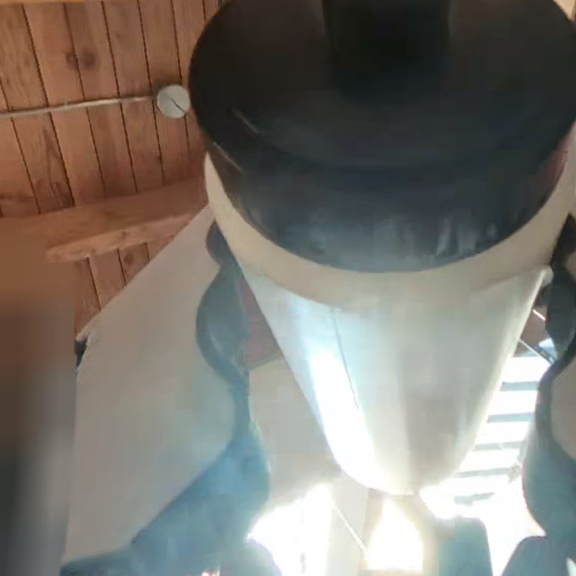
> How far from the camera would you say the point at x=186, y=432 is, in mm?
The range from the camera to the point at x=186, y=432 is 78 mm.
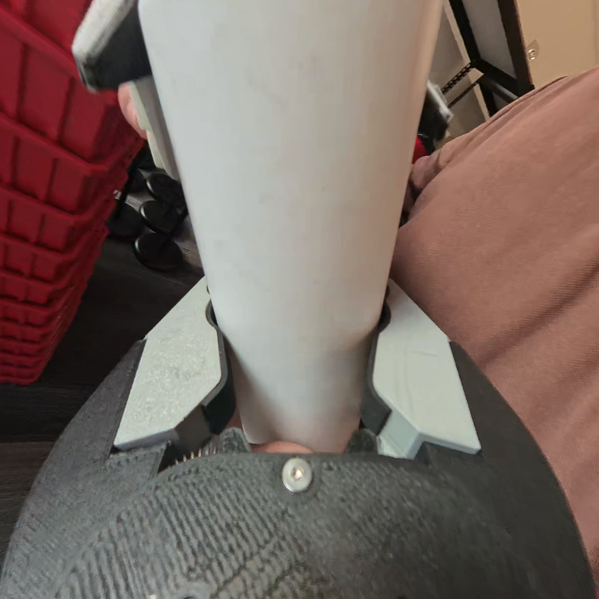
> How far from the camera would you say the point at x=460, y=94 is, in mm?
The range from the camera to the point at x=460, y=94 is 1945 mm.
